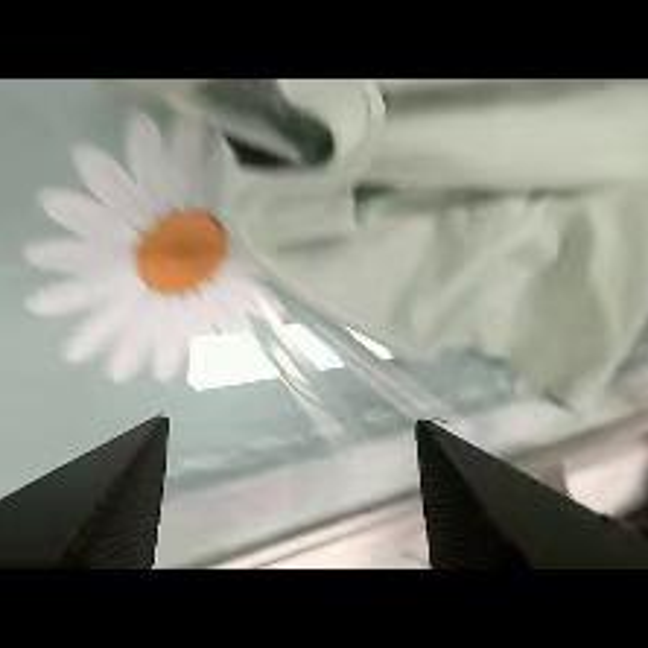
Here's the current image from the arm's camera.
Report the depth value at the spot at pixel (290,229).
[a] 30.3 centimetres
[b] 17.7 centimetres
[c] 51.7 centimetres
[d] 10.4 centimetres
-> [a]
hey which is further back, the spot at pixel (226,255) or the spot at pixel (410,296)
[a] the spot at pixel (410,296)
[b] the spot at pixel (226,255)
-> [a]
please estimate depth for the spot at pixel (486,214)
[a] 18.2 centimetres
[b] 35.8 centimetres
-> [b]
